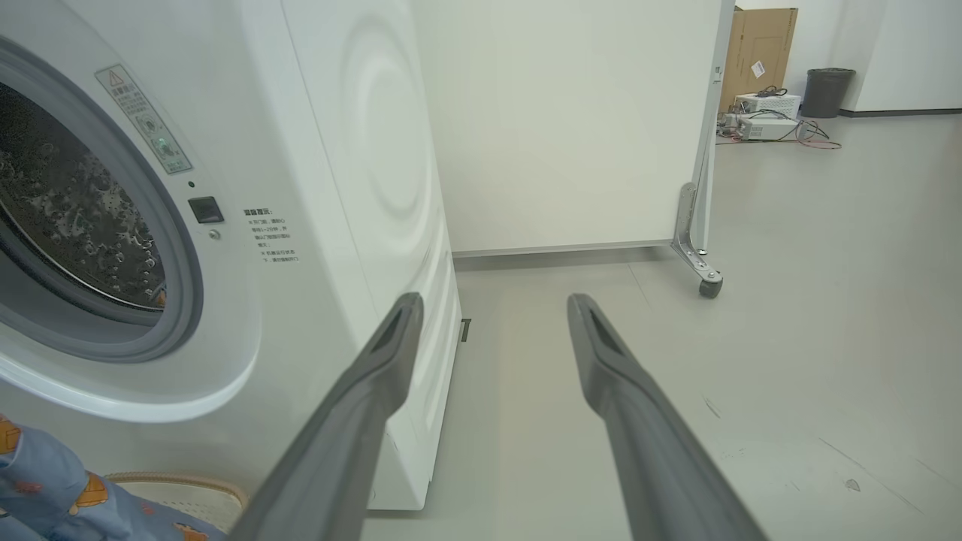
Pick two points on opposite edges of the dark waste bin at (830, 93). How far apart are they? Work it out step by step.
Physical size ≈ 28.2 cm
Endpoints: (806, 89), (844, 96)
Size in the image = √((844 - 806)² + (96 - 89)²) = 39 px
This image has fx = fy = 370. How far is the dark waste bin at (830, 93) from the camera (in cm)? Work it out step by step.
Distance = focal length · physical size / size in the image = 370 · 28.2 / 39 = 267.5 cm
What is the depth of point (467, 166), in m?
0.92
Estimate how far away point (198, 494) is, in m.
0.44
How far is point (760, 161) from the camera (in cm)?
186.9
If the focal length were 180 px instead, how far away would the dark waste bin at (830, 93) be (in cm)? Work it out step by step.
Distance = focal length · physical size / size in the image = 180 · 28.2 / 39 = 130.2 cm
